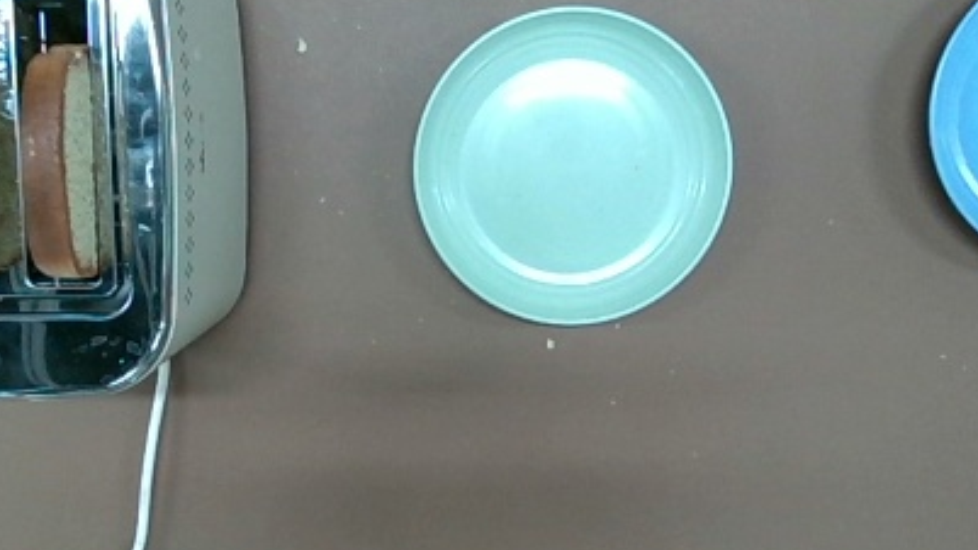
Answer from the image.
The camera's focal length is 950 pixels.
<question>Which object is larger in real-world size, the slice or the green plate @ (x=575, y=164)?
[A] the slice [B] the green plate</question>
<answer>[B] the green plate</answer>
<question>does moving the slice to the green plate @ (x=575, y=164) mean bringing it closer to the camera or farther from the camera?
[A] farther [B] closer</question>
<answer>[A] farther</answer>
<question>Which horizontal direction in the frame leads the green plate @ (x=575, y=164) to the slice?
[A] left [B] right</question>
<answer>[A] left</answer>
